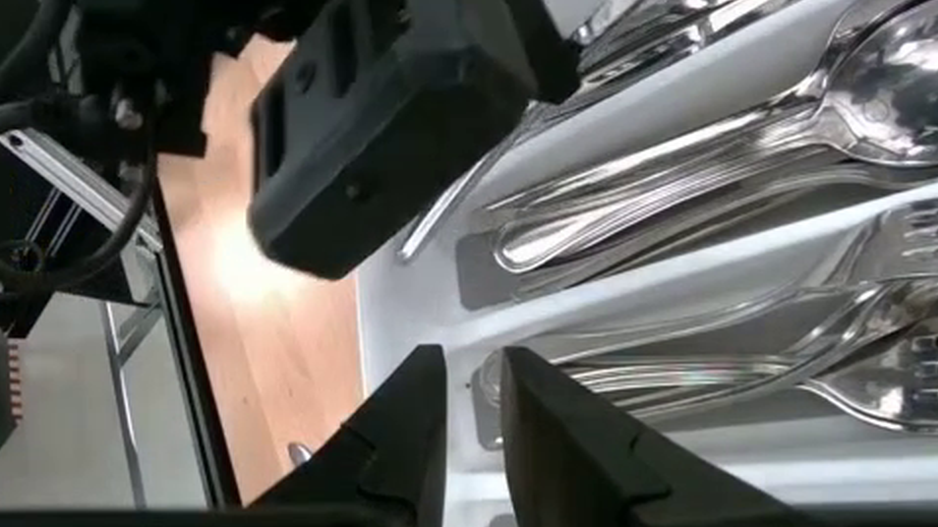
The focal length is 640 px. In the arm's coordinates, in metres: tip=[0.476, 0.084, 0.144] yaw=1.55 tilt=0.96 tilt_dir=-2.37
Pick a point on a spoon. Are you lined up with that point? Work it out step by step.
Spoon: pixel (923, 95)
Where the gripper would land if it went straight down: (736, 399)
Error right in the image ≈ 0.059 m
Error up in the image ≈ 0.068 m
Image right, in the arm's axes = (cos(yaw), sin(yaw)) = (cos(1.55), sin(1.55)) = (0.021, 1.000)
Image up, in the arm's axes = (-sin(yaw), cos(yaw)) = (-1.000, 0.021)
Move = error right × image right + error up × image up = 0.059 × (0.021, 1.000) + 0.068 × (-1.000, 0.021) = (-0.067, 0.060) m
Target = tip + move = (0.476, 0.084) + (-0.067, 0.060) = (0.409, 0.144) m
Length of the move = √((-0.067)² + 0.060²) = 0.090 m
Lined up (within 0.02 m)? 0.090 ≥ 0.02, so no
